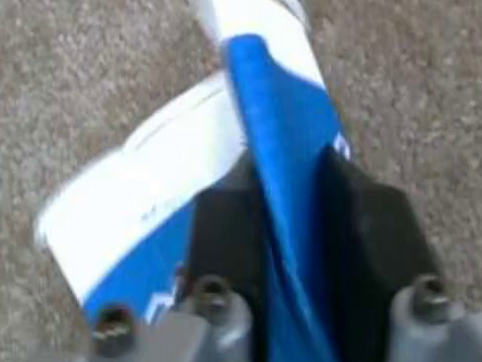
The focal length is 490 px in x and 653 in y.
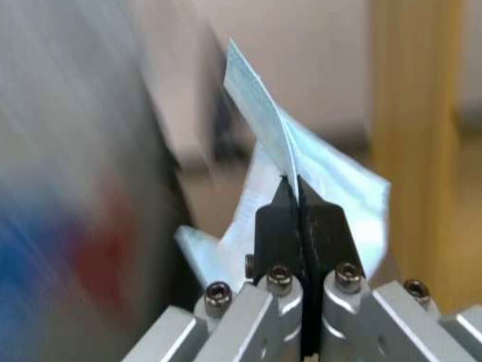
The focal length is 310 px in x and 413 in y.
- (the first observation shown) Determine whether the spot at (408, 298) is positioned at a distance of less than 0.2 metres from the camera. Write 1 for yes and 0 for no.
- 1
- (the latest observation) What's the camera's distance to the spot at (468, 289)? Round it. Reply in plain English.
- Looking through the camera, the spot at (468, 289) is about 0.38 metres away.
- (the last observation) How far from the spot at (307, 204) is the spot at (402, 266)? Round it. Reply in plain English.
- distance from the spot at (402, 266) to the spot at (307, 204) is roughly 0.50 metres
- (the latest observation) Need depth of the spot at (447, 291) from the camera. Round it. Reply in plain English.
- The spot at (447, 291) has a depth from the camera of 0.39 metres.
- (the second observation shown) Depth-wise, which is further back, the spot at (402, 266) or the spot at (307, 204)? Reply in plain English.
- Of the spot at (402, 266) and the spot at (307, 204), the one with the larger depth is the spot at (402, 266).
